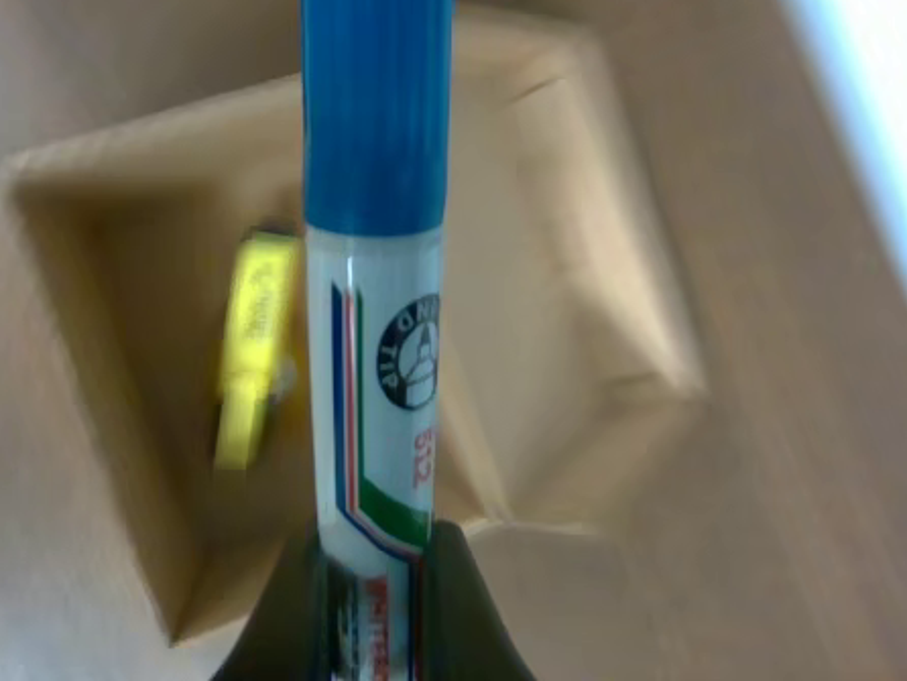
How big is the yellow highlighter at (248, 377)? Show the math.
Physical size: about 12.6 cm
Endpoints: (235, 469), (271, 230)
Apparent size = sqrt((271 - 235)^2 + (469 - 230)^2) = 242 px
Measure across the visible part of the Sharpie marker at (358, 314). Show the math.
Physical size: about 1.4 cm
Endpoints: (308, 314), (438, 314)
Apparent size = 438 - 308 = 130 px
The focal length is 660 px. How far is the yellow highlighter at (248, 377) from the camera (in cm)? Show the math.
Distance from the camera = focal length * physical size / apparent size = 660 * 12.6 / 242 = 34.4 cm
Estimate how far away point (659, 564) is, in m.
0.387
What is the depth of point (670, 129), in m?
0.403
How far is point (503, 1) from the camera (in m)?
0.392
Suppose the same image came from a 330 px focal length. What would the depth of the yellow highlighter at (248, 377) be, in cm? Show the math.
Distance from the camera = focal length * physical size / apparent size = 330 * 12.6 / 242 = 17.2 cm
